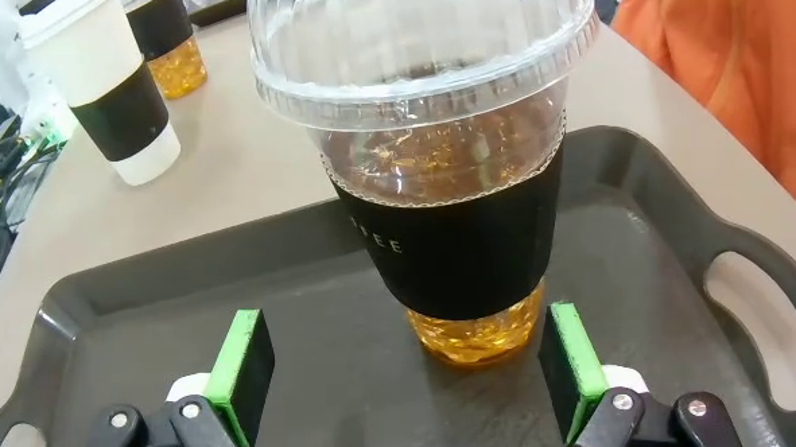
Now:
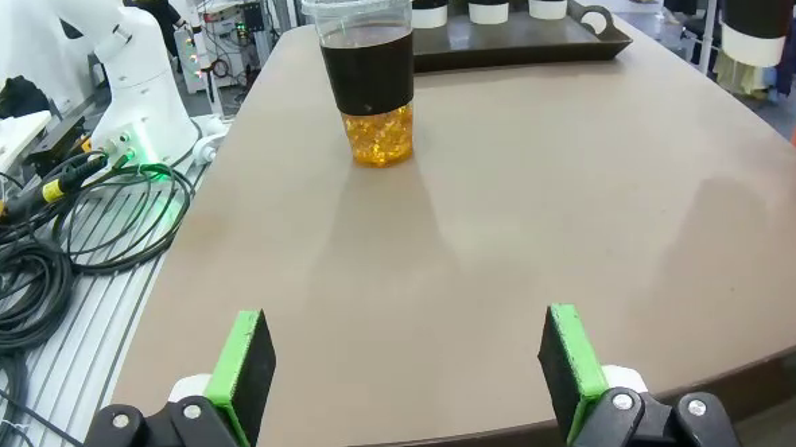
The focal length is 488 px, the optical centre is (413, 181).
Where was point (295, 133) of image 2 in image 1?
hidden
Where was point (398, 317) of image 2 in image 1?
[146, 200]
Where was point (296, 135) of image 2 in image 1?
hidden
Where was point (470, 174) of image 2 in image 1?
[237, 87]
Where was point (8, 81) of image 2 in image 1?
out of view
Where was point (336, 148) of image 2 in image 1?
hidden
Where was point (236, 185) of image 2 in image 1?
[86, 135]
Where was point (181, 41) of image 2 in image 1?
hidden
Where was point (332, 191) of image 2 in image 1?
hidden
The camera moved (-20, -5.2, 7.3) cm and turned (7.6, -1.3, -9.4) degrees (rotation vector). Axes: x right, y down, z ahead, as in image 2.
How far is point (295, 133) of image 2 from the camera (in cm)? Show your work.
Match in image 1: hidden, so can't triangulate
Depth by eye ≈ 48.9 cm
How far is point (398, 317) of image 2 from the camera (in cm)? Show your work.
Match in image 1: (146, 200)
Lens distortion: too large to triangulate
Depth by eye ≈ 28.0 cm
